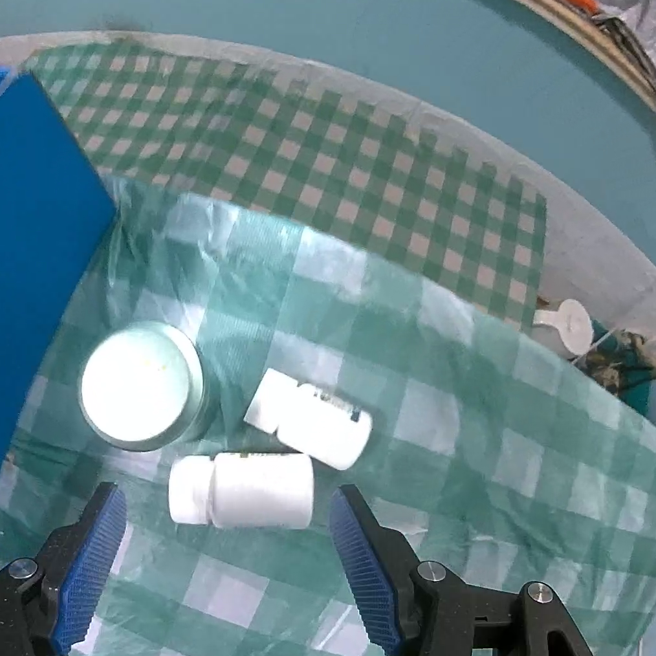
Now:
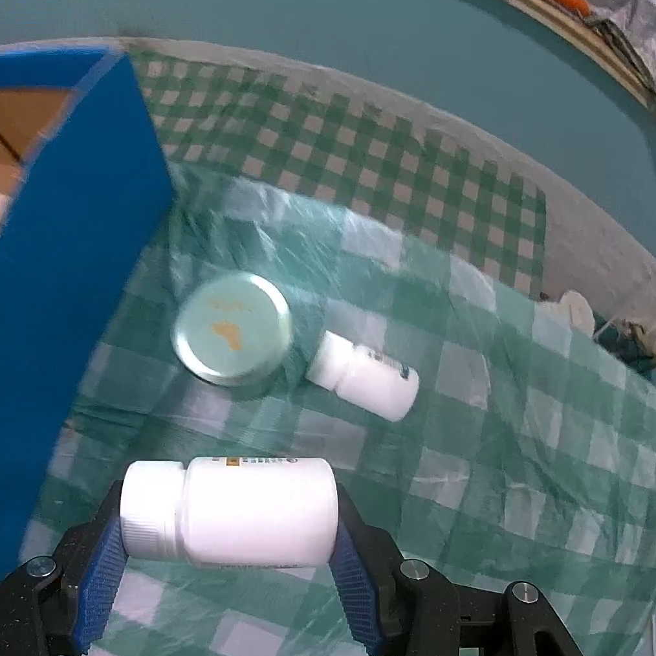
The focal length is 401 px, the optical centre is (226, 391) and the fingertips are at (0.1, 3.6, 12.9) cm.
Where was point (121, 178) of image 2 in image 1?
[42, 207]
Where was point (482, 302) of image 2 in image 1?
[457, 335]
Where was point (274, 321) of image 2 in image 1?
[184, 370]
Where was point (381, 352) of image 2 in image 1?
[331, 392]
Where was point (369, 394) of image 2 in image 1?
[313, 439]
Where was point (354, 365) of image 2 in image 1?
[296, 407]
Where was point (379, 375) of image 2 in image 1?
[325, 418]
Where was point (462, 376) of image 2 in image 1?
[427, 418]
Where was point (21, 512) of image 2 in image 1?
out of view
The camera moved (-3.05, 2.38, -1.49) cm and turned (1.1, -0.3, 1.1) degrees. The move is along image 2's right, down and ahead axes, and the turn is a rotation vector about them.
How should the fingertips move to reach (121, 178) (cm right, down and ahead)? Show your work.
Match in image 1: (42, 207)
Lens distortion: too large to triangulate
Estimated depth ~ 15.5 cm
Right of the camera ~ -4.6 cm
Down from the camera ~ -9.4 cm
Offset = (right, down, depth) - fingertips = (-4.6, -9.4, 15.5) - (0.1, 3.6, 12.9) = (-4.7, -13.0, 2.6) cm
Between the fingers? no
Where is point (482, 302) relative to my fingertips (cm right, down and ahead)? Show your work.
Match in image 1: (457, 335)
Lens distortion: too large to triangulate
Estimated depth ~ 19.8 cm
Right of the camera ~ 15.2 cm
Down from the camera ~ -5.3 cm
Offset = (right, down, depth) - fingertips = (15.2, -5.3, 19.8) - (0.1, 3.6, 12.9) = (15.1, -8.9, 6.9) cm
Between the fingers? no
